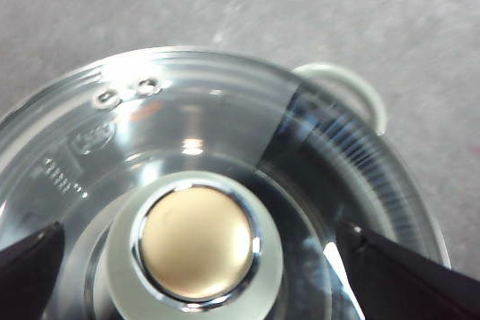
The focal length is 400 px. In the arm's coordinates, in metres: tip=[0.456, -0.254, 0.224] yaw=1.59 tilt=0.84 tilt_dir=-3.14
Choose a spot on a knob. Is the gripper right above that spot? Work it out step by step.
Knob: pixel (194, 244)
Going straight down, the gripper lands at: (200, 238)
Offset right in the picture ≈ -0.002 m
Offset up in the picture ≈ -0.002 m
Picture right, in the arm's axes = (cos(yaw), sin(yaw)) = (cos(1.59), sin(1.59)) = (-0.019, 1.000)
Picture up, in the arm's axes = (-sin(yaw), cos(yaw)) = (-1.000, -0.019)
Move = offset right × picture right + offset up × picture up = -0.002 × (-0.019, 1.000) + (-0.002) × (-1.000, -0.019) = (0.002, -0.002) m
Target = tip + move = (0.456, -0.254) + (0.002, -0.002) = (0.458, -0.256) m
Distance to move = √(0.002² + (-0.002)²) = 0.003 m
Lined up (within 0.02 m)? 0.003 < 0.02, so yes
